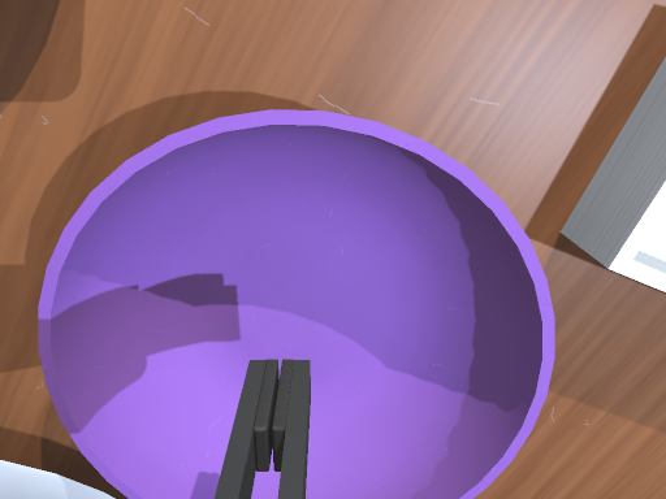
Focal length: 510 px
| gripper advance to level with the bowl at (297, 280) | 5.0 cm |
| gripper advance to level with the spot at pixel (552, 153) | 5.5 cm |
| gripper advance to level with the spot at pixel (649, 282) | 2.6 cm |
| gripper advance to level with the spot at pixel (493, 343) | 3.3 cm |
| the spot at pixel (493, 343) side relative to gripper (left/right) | right |
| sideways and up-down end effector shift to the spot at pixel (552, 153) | right: 7.4 cm, up: 3.7 cm |
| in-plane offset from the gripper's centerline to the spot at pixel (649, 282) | right: 9.1 cm, up: 1.0 cm |
